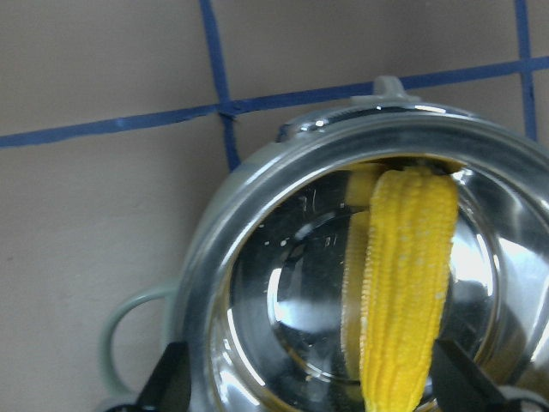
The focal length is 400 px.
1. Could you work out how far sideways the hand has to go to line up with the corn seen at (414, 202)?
61 mm to the right
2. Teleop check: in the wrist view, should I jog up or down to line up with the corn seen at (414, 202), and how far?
54 mm up
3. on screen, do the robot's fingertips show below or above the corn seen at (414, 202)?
below
